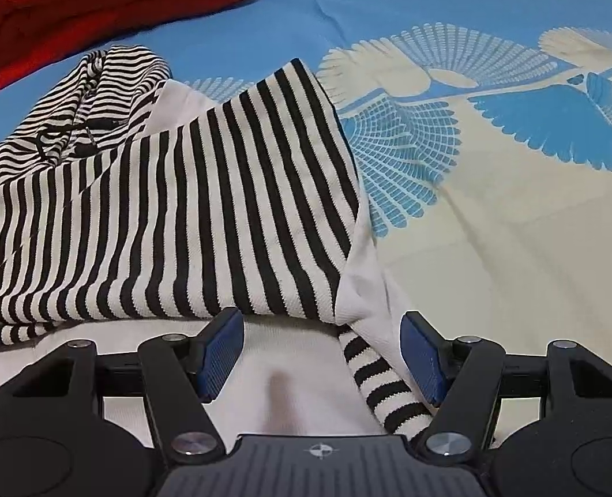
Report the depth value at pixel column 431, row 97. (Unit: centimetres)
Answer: Roughly 38.8 centimetres from the viewpoint.
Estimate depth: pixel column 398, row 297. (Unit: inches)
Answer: About 9.1 inches from the camera.
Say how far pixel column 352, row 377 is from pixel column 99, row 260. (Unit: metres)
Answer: About 0.188 metres.
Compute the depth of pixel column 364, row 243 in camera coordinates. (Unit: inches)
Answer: Maybe 9.6 inches.
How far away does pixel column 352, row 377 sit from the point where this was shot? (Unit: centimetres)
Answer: Depth: 20.6 centimetres.
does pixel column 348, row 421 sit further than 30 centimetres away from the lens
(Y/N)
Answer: N
